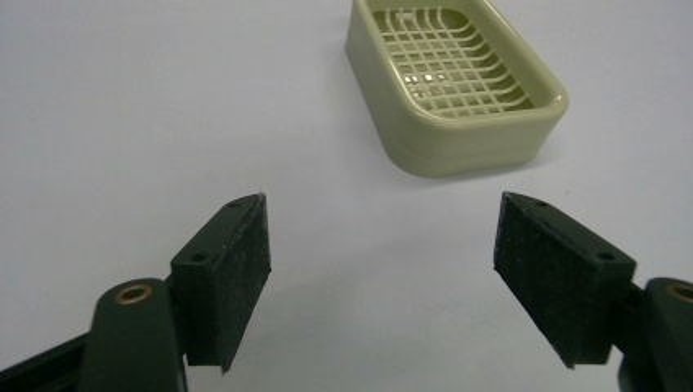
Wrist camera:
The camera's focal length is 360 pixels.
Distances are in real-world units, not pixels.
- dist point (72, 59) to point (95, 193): 100 millimetres
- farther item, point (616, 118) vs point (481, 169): point (616, 118)
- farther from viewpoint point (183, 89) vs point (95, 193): point (183, 89)
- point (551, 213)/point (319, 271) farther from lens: point (319, 271)
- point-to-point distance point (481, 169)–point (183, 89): 163 millimetres
